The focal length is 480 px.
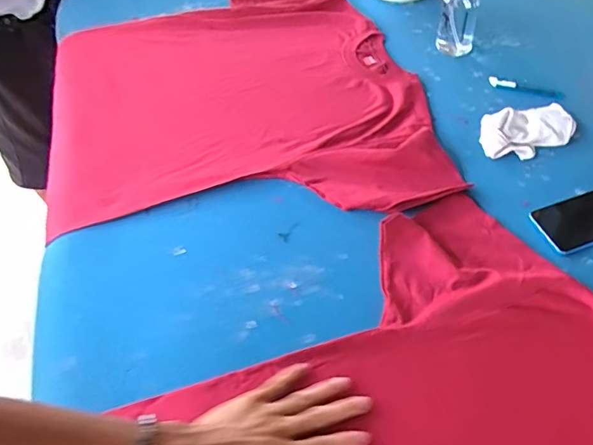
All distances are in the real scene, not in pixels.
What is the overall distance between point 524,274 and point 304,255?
274 mm

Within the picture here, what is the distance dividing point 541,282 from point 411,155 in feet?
0.83

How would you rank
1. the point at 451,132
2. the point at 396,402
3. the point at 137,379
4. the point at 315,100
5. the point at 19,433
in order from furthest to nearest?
the point at 315,100
the point at 451,132
the point at 137,379
the point at 396,402
the point at 19,433

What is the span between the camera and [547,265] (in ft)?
1.83

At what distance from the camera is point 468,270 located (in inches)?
21.87

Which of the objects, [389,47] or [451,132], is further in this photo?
[389,47]

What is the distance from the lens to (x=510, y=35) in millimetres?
866

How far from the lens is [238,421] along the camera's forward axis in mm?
461

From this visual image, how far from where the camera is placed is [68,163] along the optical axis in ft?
4.15

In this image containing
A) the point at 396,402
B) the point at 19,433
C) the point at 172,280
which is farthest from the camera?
the point at 172,280

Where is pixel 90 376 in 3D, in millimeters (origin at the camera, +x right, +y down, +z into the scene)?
(-210, 160, 536)

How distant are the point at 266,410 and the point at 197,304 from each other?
0.539ft

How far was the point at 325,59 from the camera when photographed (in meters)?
0.88

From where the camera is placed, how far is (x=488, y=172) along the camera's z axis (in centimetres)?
66.6

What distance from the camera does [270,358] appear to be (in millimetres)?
524

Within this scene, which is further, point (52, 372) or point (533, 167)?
point (533, 167)

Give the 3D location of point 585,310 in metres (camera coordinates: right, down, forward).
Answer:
(0.335, 0.102, 0.507)

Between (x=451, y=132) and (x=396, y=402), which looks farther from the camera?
(x=451, y=132)

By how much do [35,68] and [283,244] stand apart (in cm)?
93.3

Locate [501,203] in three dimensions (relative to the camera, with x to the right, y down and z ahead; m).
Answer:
(0.286, -0.027, 0.625)

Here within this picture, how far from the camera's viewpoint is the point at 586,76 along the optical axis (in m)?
0.79

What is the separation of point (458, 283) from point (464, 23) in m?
0.55

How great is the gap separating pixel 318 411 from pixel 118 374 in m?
0.21
